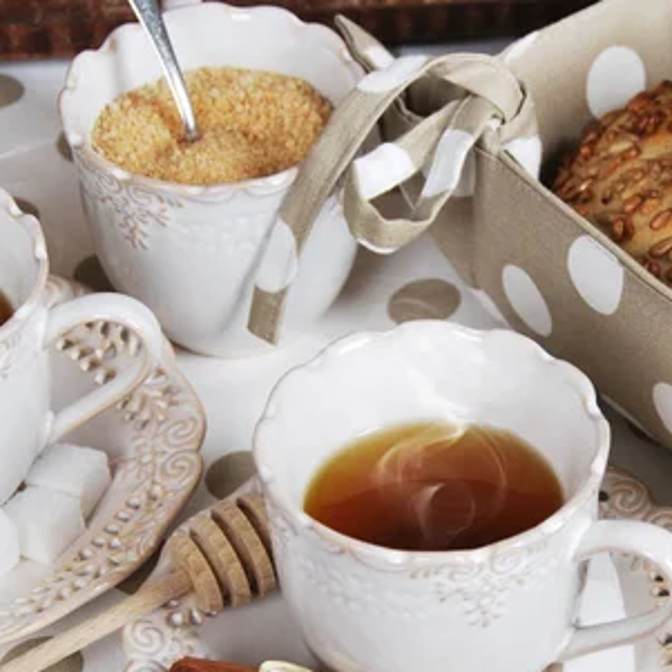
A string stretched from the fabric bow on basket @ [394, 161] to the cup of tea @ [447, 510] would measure 5 inches.
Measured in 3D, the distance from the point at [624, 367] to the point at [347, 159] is 4 inches.
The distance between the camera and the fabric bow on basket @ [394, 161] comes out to 26 inches.
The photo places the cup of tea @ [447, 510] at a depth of 23 inches.
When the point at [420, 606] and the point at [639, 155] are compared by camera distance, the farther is the point at [639, 155].
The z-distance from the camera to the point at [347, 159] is 26 inches.
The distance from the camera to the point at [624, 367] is 25 inches.
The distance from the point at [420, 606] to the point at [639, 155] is 8 inches.
